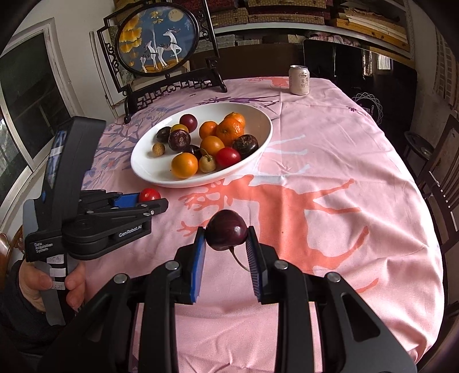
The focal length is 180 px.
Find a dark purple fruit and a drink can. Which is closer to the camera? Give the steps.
Dark purple fruit: pixel (226, 231), depth: about 10.6 cm
Drink can: pixel (299, 79), depth: about 41.1 cm
Comparison: 10.6 < 41.1
Closer to the camera: dark purple fruit
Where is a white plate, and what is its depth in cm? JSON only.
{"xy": [258, 120], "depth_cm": 30.5}
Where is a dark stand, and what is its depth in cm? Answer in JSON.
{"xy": [161, 43], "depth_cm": 43.0}
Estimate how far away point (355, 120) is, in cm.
29.7
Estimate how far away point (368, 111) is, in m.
0.854
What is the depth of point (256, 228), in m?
0.188
